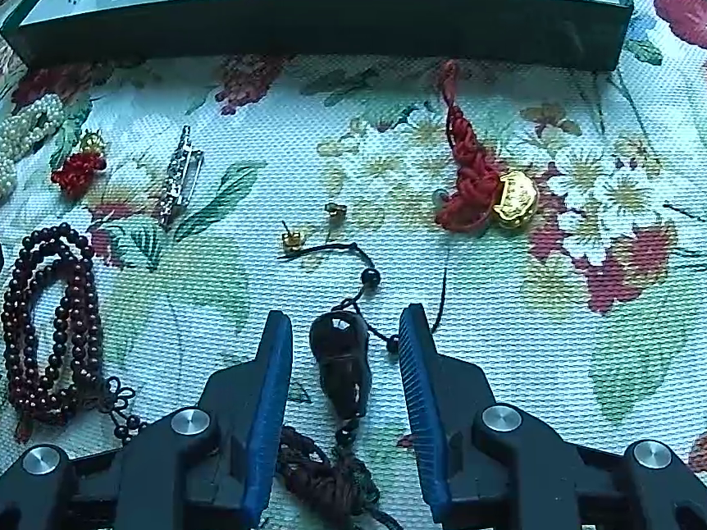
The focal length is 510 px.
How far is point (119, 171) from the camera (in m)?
0.202
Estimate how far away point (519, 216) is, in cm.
15.2
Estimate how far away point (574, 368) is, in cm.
12.9
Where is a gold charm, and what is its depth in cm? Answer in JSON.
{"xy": [515, 204], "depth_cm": 15.4}
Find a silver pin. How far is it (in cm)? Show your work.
Pixel: (187, 160)
Edges: (165, 228), (191, 144)
Span in pixels = √((191 − 165)² + (228 − 144)²) = 88 px
Real span ≈ 3.4 cm
Distance = focal length × real span ÷ span in pixels = 510 × 3.4 ÷ 88 = 19.7 cm
